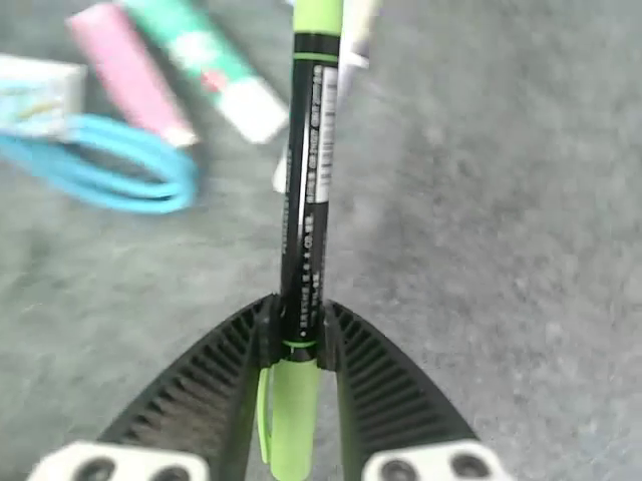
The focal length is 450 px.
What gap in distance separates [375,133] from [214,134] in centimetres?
7.2

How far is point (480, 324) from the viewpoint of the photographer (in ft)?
0.756

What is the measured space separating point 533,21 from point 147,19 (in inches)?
6.59

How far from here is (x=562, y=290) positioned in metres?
0.234

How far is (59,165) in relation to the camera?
18.6 cm

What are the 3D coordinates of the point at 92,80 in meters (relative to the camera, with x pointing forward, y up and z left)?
(0.187, 0.066, 0.098)

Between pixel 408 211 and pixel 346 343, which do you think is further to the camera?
pixel 408 211

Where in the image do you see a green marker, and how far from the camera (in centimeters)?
(306, 179), 11.8 centimeters

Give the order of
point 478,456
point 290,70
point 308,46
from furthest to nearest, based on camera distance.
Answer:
point 290,70 → point 308,46 → point 478,456

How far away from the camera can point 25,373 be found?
203 mm

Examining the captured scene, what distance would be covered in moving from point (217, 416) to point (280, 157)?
0.137 m

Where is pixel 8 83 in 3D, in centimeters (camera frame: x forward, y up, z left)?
(16.2, 5.7, 11.6)

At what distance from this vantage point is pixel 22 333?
0.655 ft

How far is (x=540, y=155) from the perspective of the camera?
8.66 inches

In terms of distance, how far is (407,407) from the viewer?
0.091 meters

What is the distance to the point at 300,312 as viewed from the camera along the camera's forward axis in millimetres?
128

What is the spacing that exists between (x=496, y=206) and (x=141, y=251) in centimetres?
16.7

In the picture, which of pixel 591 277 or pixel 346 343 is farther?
pixel 591 277
